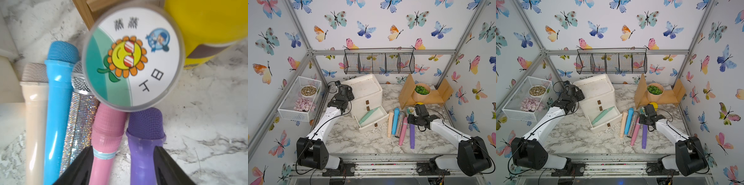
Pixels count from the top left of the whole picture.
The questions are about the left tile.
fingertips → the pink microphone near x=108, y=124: 4 centimeters
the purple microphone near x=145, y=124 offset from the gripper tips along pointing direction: 3 centimeters
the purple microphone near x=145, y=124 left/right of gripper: Right
